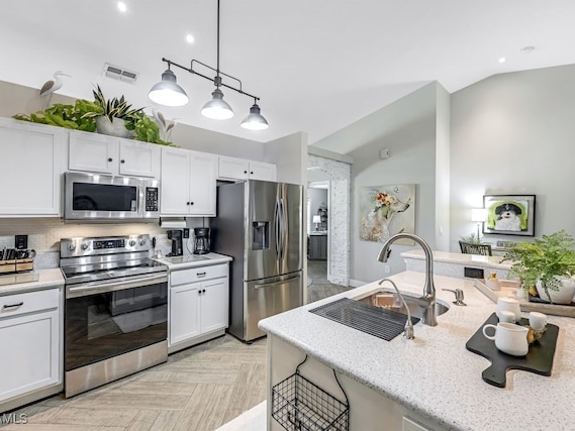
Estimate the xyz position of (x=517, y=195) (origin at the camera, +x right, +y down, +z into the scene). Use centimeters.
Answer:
(353, -31, 435)

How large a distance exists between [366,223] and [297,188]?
2.26 m

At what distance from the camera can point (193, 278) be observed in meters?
2.79

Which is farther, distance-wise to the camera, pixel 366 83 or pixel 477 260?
pixel 366 83

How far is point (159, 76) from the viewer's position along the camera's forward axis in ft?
9.88

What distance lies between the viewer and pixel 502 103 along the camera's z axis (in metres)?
4.47

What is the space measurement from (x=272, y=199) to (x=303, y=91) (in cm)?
168

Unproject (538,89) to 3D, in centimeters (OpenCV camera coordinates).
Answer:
(372, -188, 421)

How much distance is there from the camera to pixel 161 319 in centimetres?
249

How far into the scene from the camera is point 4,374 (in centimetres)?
181

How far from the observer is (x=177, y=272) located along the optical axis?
2673 mm

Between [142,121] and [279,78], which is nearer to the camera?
[142,121]

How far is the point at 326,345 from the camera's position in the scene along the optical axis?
1080 millimetres

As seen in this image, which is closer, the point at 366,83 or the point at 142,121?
the point at 142,121

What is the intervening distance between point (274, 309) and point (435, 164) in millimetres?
3338

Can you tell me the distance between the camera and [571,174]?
13.1 feet

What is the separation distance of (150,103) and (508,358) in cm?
388

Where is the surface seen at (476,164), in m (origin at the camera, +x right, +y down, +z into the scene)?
(3.14, -0.86, 4.69)

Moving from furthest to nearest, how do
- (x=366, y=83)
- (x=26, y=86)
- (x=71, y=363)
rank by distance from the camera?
(x=366, y=83)
(x=26, y=86)
(x=71, y=363)

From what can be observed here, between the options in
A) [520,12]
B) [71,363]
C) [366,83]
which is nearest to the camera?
[71,363]

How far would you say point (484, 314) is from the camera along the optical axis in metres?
1.45

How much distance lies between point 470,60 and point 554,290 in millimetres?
3779

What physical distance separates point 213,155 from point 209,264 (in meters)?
1.28
